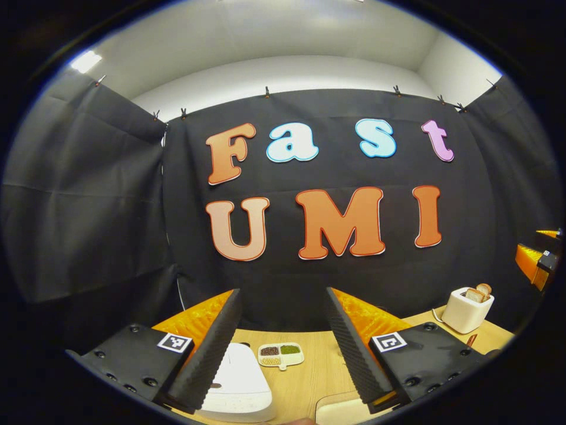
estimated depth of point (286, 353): 49 centimetres
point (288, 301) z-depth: 74 centimetres
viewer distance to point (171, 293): 83 centimetres
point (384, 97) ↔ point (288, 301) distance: 129 centimetres
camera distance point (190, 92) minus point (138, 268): 35 centimetres
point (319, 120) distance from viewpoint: 78 centimetres
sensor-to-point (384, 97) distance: 75 centimetres
